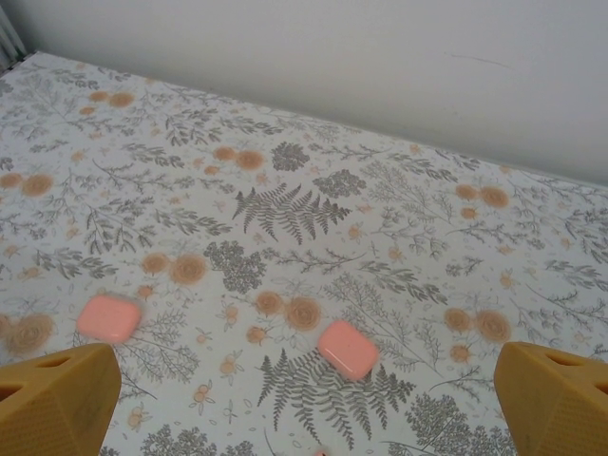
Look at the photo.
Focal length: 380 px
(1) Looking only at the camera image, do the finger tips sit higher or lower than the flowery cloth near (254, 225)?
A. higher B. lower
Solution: B. lower
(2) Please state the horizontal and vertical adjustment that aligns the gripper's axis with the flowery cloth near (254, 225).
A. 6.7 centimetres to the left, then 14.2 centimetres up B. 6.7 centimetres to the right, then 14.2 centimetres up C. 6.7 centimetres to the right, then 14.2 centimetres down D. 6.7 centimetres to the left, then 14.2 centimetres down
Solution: D. 6.7 centimetres to the left, then 14.2 centimetres down
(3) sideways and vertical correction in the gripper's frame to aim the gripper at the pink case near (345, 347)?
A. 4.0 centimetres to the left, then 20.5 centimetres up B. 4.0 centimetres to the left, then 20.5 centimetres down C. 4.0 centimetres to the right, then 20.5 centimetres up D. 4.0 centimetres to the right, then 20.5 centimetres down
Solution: D. 4.0 centimetres to the right, then 20.5 centimetres down
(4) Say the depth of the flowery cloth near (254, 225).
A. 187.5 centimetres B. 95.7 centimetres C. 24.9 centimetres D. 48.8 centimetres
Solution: D. 48.8 centimetres
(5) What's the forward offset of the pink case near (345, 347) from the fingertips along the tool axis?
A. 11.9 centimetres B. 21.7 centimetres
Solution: B. 21.7 centimetres
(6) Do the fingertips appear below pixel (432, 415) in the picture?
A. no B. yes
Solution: A. no
